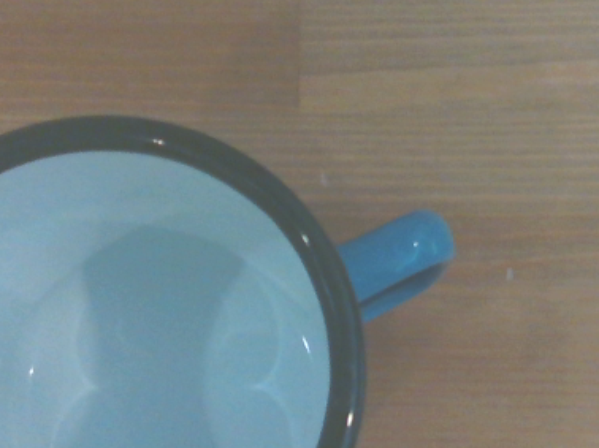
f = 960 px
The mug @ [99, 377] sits 24 cm from the camera.
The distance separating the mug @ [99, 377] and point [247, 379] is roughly 4 cm.
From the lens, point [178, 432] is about 23 cm away.
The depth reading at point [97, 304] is 24 cm.
